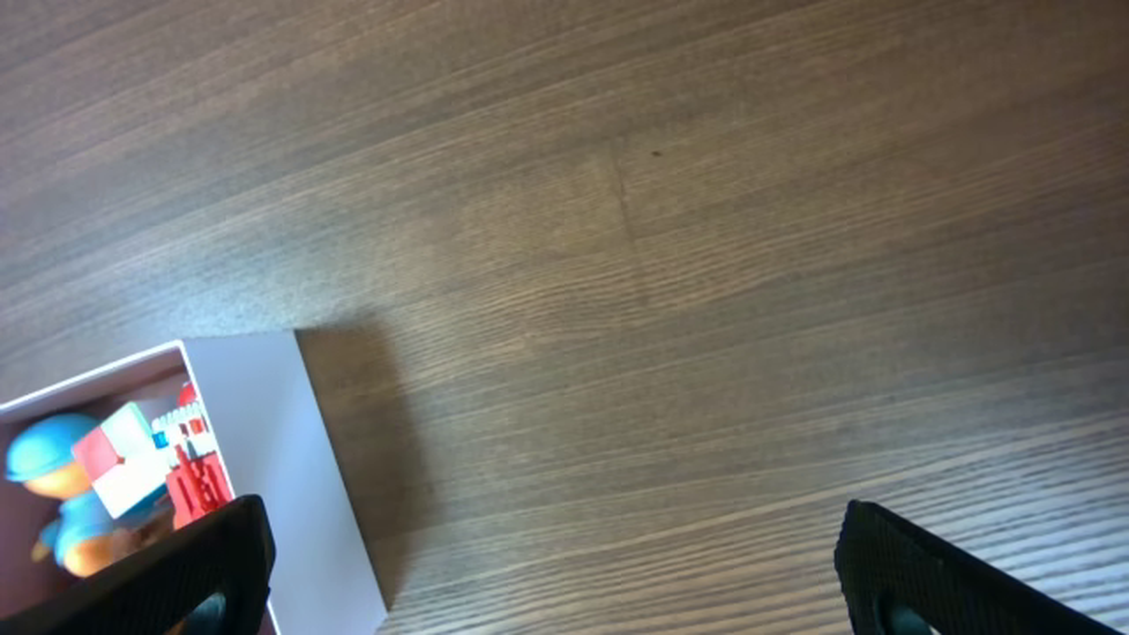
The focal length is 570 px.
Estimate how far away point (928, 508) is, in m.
0.311
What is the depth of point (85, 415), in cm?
35.8
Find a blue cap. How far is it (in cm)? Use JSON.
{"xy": [41, 455], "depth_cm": 33.0}
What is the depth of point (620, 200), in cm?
33.0
